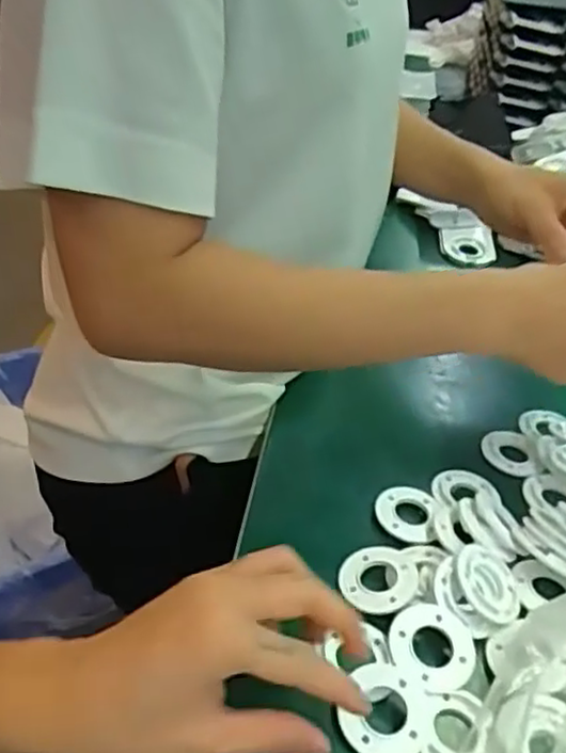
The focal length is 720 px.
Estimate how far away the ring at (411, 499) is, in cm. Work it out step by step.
Edges: (373, 508), (435, 508)
Physical size ≈ 3.9 cm
Apparent size = 435 - 373 = 62 px
Distance = focal length · physical size / apparent size = 720 · 3.9 / 62 = 45.3 cm
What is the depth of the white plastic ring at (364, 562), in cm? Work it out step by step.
Edges: (337, 580), (418, 580)
Physical size ≈ 4.6 cm
Apparent size = 418 - 337 = 81 px
Distance = focal length · physical size / apparent size = 720 · 4.6 / 81 = 40.9 cm
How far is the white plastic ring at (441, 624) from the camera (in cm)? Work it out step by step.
Edges: (432, 603), (432, 691)
Physical size ≈ 4.7 cm
Apparent size = 691 - 603 = 88 px
Distance = focal length · physical size / apparent size = 720 · 4.7 / 88 = 38.5 cm
